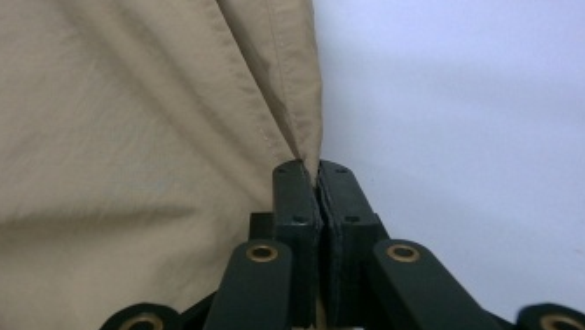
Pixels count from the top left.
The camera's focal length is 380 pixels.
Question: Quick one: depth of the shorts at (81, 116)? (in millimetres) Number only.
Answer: 142

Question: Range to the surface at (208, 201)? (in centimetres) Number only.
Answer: 11.9

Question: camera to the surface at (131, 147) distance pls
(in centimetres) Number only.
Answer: 13.2

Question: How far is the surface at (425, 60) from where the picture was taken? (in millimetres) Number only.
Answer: 148

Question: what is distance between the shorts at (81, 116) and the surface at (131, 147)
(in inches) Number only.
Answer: 1.1

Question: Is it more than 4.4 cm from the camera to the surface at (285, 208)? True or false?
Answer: True.

